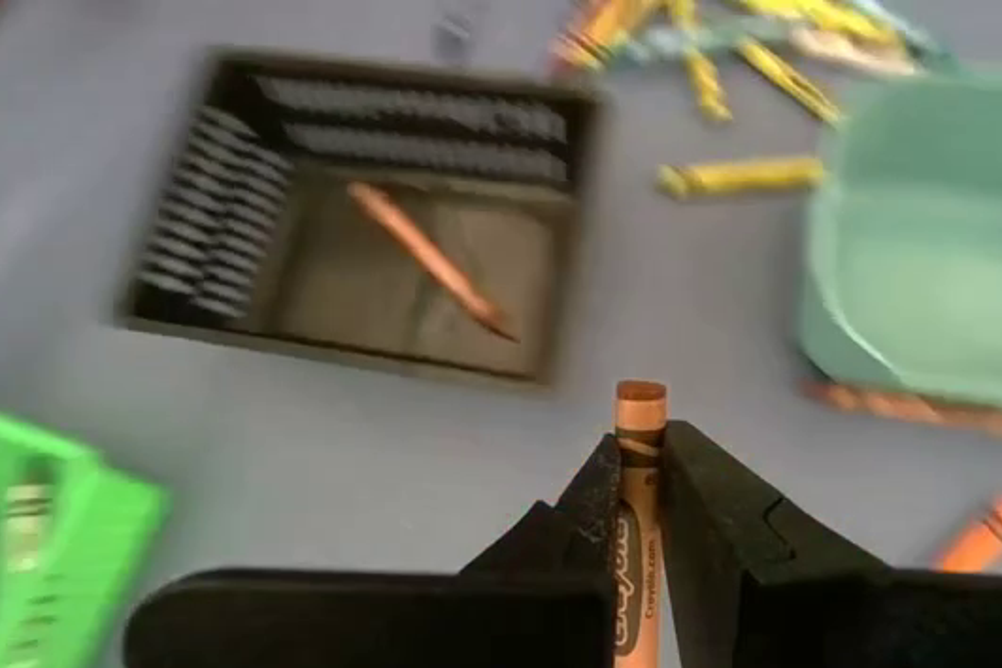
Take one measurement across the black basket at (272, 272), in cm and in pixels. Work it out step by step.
Actual size ≈ 15.4 cm
Opposite edges: (167, 185), (576, 241)
Size in pixels = sqrt((576 - 167)^2 + (241 - 185)^2) = 413 px
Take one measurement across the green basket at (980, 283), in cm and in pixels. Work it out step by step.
Actual size ≈ 10.9 cm
Opposite edges: (977, 74), (977, 402)
Size in pixels = 402 - 74 = 328 px
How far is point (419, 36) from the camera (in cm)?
29.2
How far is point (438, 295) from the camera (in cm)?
25.3
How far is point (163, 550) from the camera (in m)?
0.235
